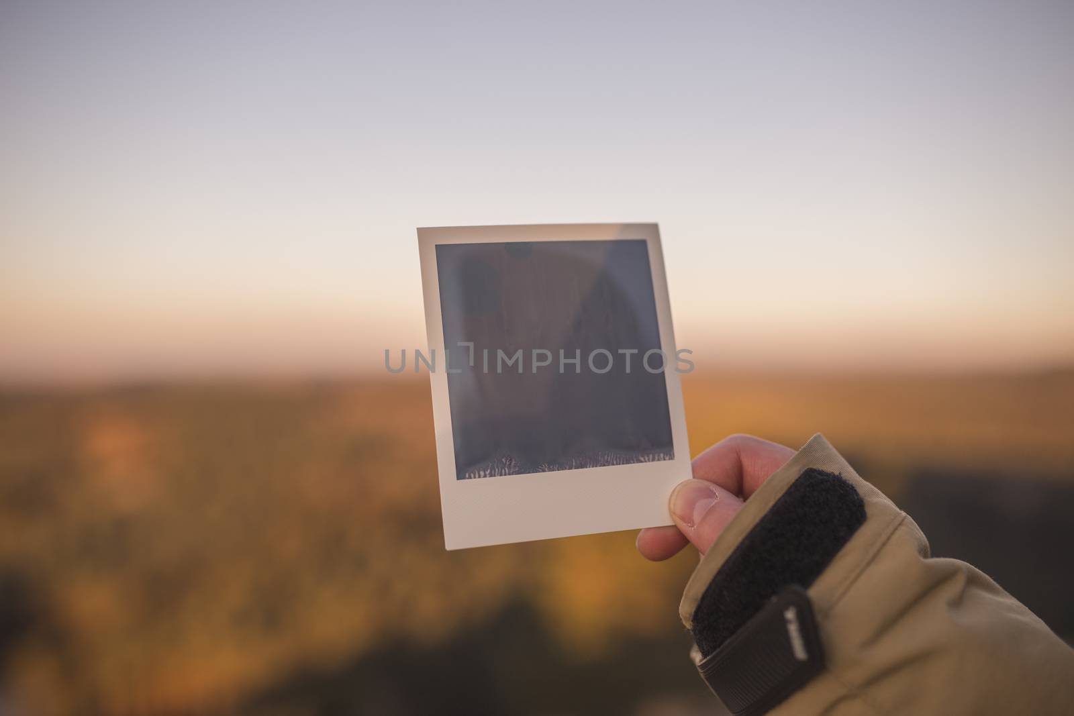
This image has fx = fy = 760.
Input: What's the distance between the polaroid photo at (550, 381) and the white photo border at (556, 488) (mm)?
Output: 37 mm
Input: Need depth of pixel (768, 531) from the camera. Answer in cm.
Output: 21.1 cm
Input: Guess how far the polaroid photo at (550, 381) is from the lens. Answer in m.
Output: 0.271 m
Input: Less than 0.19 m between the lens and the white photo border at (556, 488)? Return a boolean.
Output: false
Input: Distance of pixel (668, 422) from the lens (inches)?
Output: 11.0 in
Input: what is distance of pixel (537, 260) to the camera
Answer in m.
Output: 0.277 m
